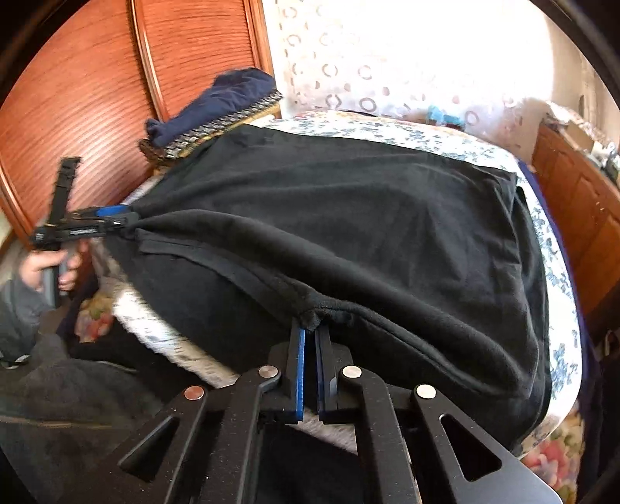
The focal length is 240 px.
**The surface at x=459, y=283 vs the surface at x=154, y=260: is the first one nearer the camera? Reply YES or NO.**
YES

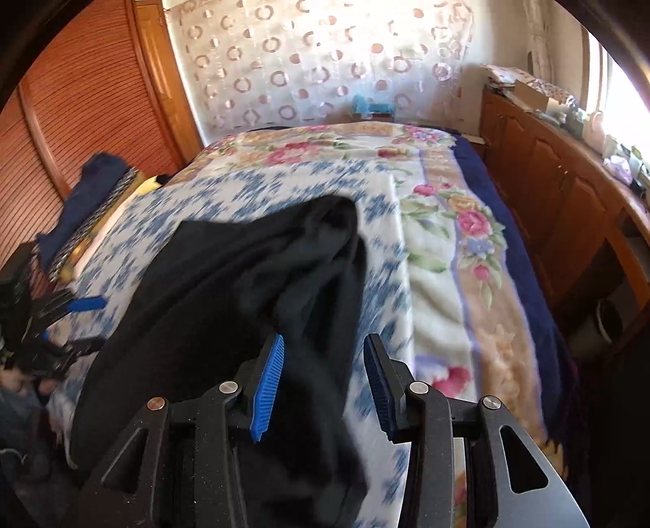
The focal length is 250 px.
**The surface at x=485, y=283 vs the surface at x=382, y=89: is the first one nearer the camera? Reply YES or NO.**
YES

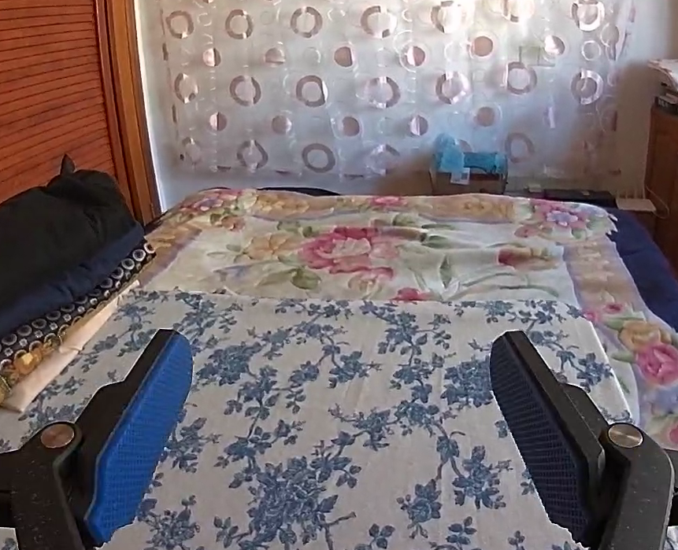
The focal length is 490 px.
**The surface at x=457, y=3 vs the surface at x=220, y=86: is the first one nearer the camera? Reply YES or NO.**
YES

